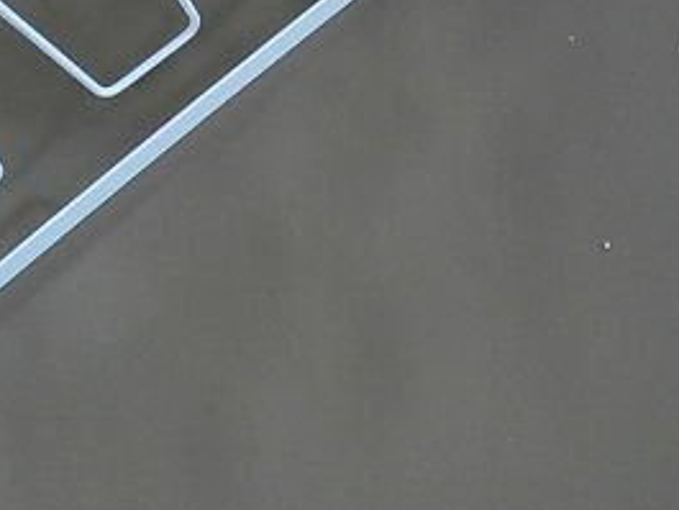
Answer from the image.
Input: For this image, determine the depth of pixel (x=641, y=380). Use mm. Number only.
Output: 396
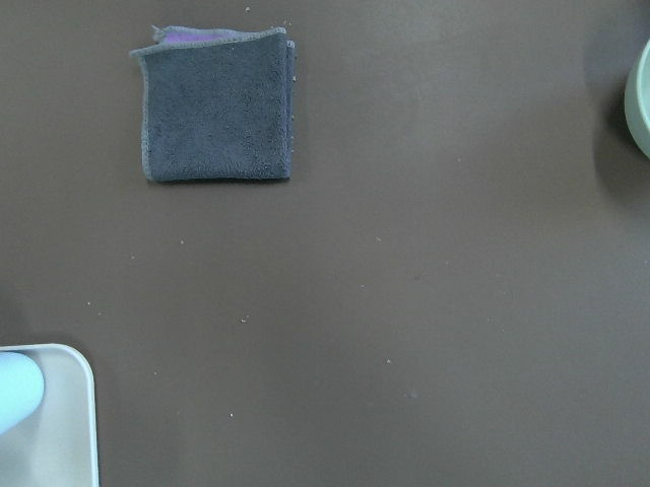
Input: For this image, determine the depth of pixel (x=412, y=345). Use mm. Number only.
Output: 376
